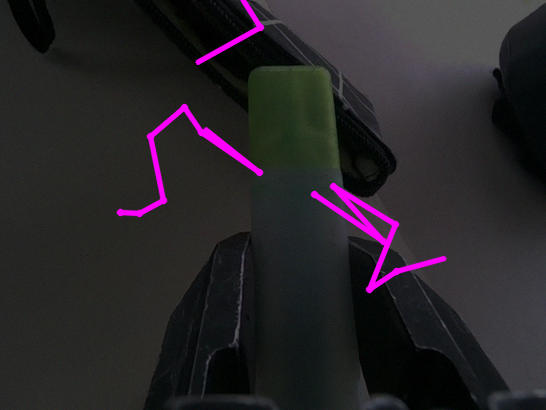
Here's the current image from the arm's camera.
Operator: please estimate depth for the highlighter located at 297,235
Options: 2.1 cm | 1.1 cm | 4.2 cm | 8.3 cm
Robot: 8.3 cm
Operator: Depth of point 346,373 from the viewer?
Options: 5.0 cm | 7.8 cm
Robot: 7.8 cm
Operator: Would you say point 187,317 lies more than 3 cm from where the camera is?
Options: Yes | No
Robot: Yes
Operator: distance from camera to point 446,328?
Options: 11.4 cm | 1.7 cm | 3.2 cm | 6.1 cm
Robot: 6.1 cm
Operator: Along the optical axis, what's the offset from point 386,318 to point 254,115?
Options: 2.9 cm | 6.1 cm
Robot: 2.9 cm
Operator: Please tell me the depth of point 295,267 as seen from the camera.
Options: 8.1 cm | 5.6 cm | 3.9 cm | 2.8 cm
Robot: 8.1 cm
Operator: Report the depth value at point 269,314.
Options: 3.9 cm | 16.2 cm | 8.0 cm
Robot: 8.0 cm
